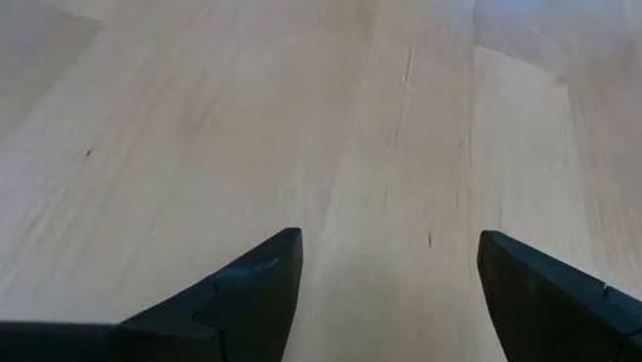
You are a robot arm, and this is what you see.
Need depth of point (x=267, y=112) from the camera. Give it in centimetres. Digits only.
13.9
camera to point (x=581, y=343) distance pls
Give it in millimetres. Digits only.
63
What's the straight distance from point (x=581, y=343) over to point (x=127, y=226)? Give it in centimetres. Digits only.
10.6
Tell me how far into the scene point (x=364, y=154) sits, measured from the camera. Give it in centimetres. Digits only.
13.7
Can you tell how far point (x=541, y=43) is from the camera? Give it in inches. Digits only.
7.4
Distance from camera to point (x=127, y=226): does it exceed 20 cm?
No
